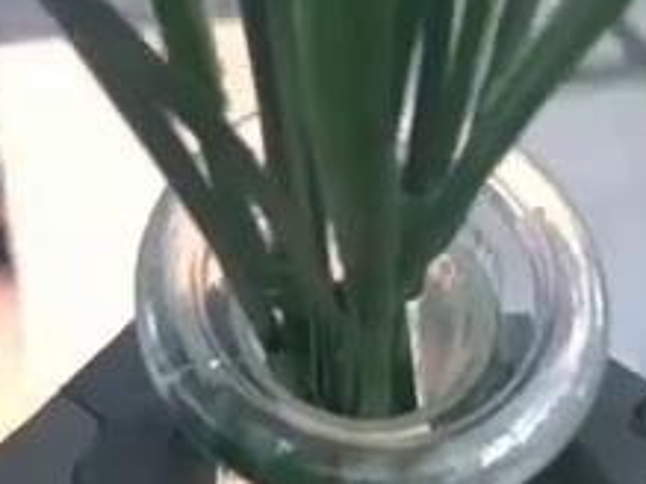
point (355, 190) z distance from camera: 74 mm.
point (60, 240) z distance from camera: 369 mm.
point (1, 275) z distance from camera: 531 mm.
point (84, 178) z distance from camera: 393 mm.
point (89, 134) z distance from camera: 410 mm.
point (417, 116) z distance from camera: 73 mm.
